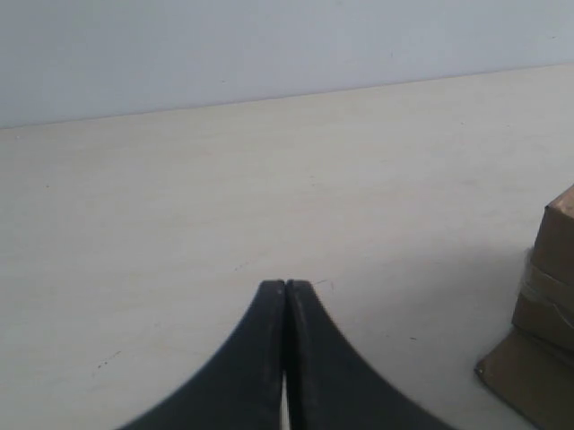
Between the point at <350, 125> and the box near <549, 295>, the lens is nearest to the box near <549, 295>.
